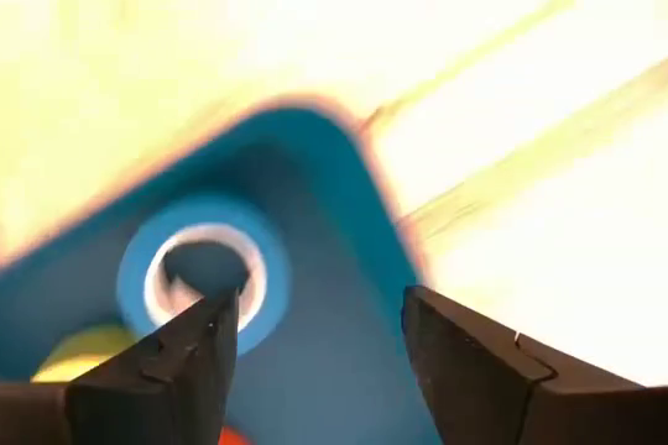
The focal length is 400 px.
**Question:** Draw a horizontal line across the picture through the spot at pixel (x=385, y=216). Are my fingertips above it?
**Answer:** no

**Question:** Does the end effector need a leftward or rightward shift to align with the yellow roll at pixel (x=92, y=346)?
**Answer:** left

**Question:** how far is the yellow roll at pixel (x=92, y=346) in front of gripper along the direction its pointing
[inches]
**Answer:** about 1.6 in

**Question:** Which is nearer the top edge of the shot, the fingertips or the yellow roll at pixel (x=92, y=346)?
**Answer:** the fingertips

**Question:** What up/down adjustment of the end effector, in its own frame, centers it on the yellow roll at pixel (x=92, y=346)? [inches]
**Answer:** 1.8 in down

